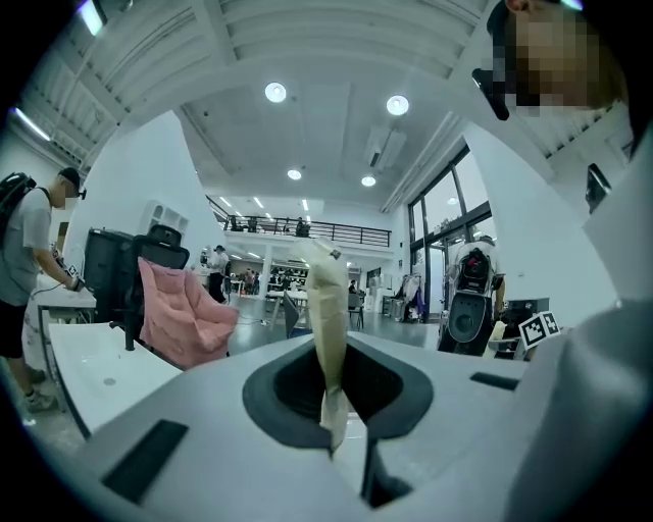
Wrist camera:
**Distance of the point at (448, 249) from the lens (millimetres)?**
Around 3529 mm.

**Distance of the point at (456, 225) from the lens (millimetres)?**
Around 3097 mm.

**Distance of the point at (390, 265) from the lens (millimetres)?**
Around 6327 mm.

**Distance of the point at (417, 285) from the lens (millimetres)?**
Around 4111 mm.

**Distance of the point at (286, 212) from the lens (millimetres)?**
Around 8443 mm.

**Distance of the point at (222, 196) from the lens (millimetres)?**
Around 7234 mm.

